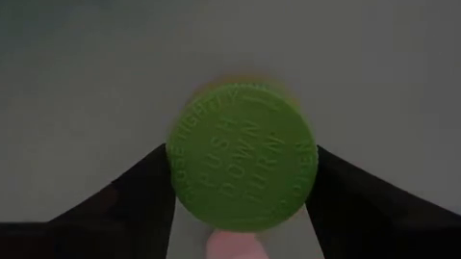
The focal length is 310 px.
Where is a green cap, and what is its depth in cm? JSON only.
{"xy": [241, 145], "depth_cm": 8.8}
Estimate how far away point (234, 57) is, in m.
0.183
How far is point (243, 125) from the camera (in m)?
0.087
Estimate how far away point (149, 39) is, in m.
0.180
